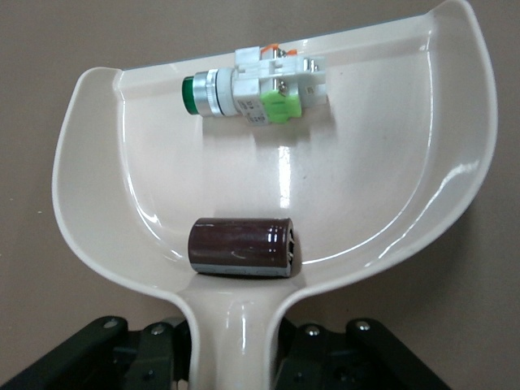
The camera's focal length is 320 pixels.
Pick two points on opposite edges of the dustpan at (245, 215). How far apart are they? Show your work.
Real size ≈ 16.9 cm
Opposite edges: (73, 249), (487, 169)
Size in pixels = √((487 - 73)² + (249 - 169)²) = 422 px
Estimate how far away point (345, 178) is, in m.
0.164
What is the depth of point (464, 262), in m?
0.177
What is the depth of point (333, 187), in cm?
16.5
